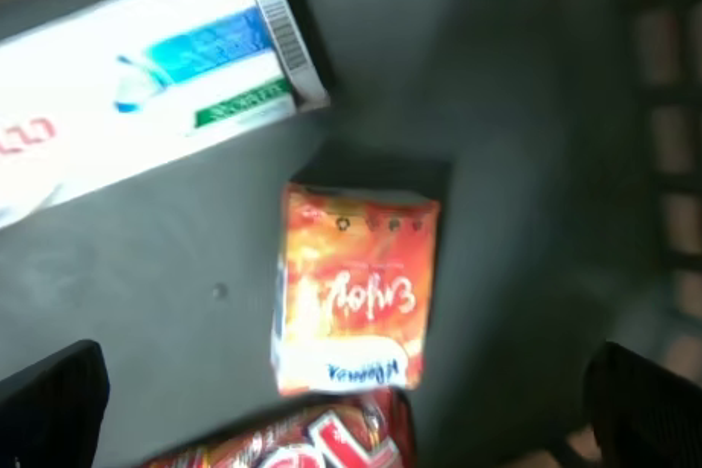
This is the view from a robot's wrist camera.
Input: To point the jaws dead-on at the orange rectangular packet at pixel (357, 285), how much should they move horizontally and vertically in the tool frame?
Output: 0.6 centimetres right, 3.1 centimetres down
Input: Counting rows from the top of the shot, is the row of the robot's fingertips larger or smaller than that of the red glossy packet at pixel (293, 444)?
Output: smaller
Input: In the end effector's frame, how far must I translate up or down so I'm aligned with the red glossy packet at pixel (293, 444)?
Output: 10.1 centimetres down
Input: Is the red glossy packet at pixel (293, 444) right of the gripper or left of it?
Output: left
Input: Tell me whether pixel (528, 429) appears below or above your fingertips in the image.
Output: below
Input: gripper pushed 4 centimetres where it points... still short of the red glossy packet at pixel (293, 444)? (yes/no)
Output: yes
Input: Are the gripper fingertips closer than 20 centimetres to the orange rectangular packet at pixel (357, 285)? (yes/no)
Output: yes
